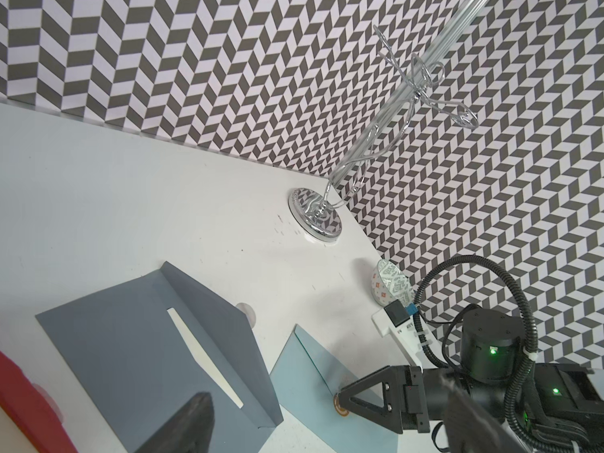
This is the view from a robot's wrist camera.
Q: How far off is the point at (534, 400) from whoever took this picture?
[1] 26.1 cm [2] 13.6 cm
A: [1]
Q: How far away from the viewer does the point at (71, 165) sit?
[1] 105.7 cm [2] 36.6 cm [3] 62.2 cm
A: [2]
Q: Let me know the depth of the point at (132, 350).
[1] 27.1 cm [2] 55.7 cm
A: [1]
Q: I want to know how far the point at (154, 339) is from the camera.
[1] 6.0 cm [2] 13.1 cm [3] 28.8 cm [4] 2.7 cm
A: [3]
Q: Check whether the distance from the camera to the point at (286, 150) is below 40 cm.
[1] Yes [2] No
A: [2]
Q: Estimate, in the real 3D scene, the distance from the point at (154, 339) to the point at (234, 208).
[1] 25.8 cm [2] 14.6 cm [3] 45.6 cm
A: [1]
